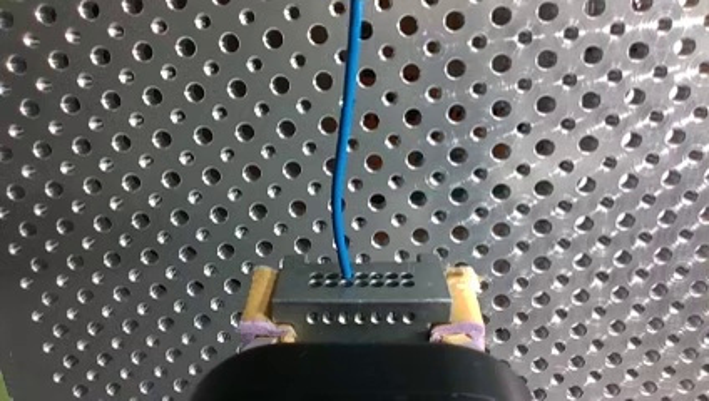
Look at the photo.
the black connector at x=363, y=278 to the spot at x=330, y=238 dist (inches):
5.4
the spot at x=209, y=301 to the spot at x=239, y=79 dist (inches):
4.5
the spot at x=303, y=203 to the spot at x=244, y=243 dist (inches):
1.4
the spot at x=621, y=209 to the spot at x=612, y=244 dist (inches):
0.7
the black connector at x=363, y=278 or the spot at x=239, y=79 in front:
black connector at x=363, y=278
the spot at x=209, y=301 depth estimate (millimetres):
261
